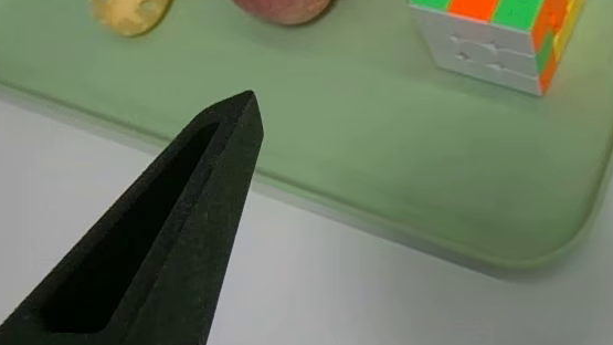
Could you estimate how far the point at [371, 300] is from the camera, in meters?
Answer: 0.312m
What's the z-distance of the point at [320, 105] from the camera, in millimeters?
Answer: 357mm
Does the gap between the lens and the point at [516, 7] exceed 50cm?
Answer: no
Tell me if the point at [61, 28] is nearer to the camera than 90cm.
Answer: yes
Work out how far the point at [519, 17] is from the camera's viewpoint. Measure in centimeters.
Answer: 26.9cm
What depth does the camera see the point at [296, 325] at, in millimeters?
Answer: 322mm
